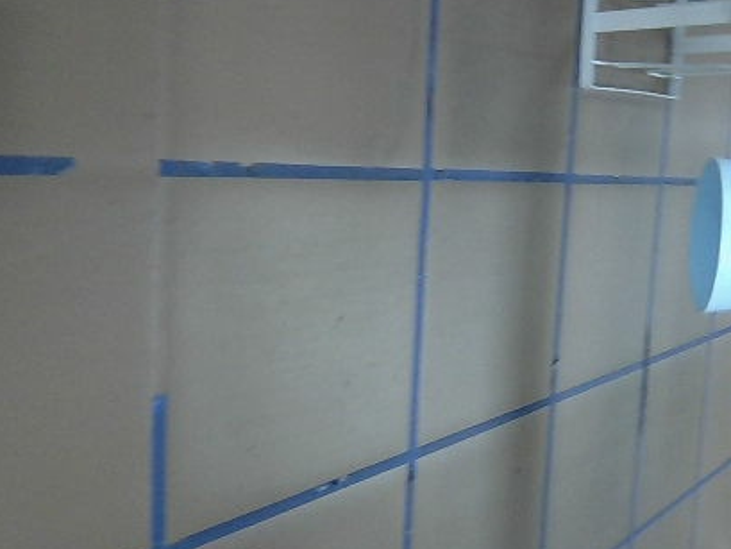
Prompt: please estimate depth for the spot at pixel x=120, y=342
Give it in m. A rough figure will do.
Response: That's 0.50m.

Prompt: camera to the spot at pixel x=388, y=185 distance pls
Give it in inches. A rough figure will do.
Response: Approximately 26in.

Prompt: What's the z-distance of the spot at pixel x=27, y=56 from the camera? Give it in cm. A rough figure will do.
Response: I'd say 44cm.

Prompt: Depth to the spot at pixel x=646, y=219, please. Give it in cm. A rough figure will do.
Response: 100cm from the camera.

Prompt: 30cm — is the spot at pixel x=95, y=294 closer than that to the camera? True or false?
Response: False.

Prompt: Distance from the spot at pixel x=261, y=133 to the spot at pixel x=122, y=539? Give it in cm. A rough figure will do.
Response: They're about 26cm apart.

